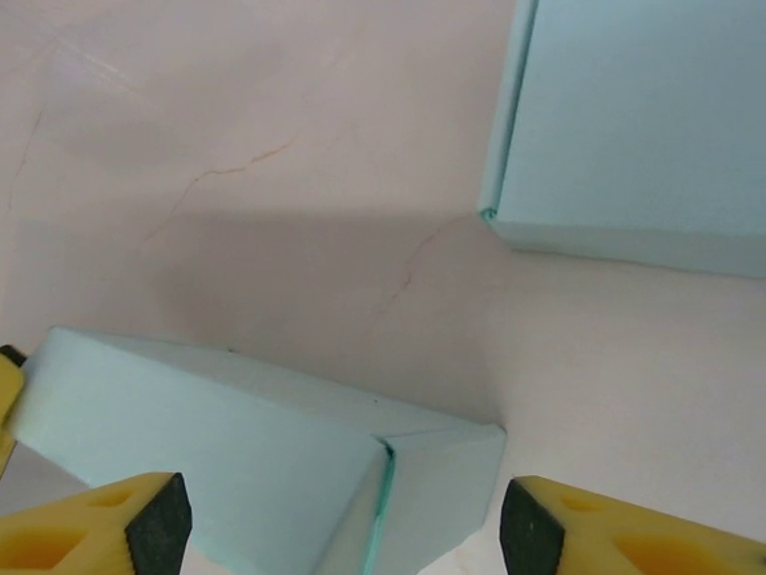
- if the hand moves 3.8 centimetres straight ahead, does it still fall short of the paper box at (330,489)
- no
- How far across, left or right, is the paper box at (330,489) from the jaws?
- left 0.3 centimetres
